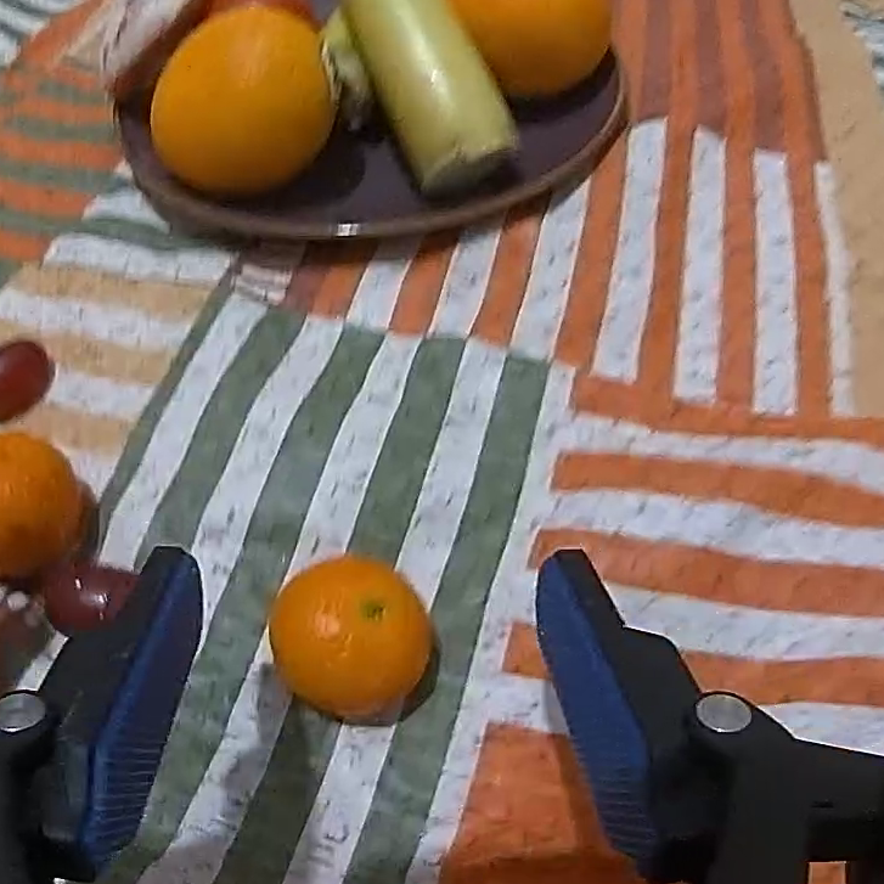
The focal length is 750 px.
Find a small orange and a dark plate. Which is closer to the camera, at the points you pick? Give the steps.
Small orange: at (350, 636), depth ≈ 14.0 cm
Dark plate: at (362, 223), depth ≈ 22.0 cm
Depths: 14.0 < 22.0
Closer: small orange
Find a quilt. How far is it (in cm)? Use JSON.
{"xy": [691, 429], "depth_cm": 18.6}
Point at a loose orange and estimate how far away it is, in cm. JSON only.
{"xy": [10, 505], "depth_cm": 16.0}
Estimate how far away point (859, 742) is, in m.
0.13
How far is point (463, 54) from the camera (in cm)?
21.3
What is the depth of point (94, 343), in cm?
22.0
